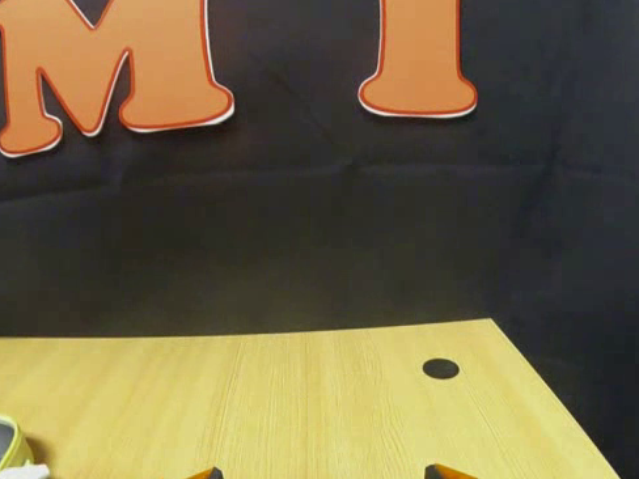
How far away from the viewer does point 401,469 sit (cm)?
36.1 cm
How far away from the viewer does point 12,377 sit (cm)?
53.9 cm
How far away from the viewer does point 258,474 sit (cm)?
36.9 cm
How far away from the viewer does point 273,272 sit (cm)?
60.5 cm
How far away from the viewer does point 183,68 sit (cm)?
46.6 cm
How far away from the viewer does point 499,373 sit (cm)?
50.2 cm
